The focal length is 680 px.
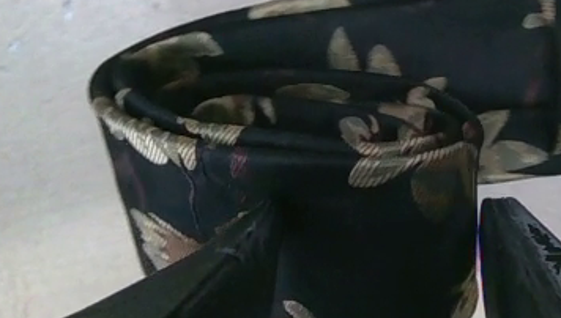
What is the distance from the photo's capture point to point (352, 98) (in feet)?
0.586

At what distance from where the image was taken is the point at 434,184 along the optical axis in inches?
5.33

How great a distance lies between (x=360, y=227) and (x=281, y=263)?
0.070 ft

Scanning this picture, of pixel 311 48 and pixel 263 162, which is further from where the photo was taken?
pixel 311 48

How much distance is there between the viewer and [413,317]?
0.148 m

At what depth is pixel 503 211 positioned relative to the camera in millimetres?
134

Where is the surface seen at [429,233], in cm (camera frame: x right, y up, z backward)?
(3.1, -1.6, -14.0)

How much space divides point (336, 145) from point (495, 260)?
0.040 meters

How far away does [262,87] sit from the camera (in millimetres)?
182

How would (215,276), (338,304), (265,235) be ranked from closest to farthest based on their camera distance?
(215,276) < (265,235) < (338,304)

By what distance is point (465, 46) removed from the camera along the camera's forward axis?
17.2 cm

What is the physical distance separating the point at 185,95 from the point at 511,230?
92 millimetres

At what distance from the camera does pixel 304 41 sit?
18.4 centimetres

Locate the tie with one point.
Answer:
[380, 134]

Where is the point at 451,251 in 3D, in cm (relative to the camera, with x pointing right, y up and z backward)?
(3.7, -2.0, -14.3)

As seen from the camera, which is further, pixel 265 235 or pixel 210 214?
pixel 210 214

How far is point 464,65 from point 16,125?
0.446 feet

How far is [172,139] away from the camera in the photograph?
0.153m
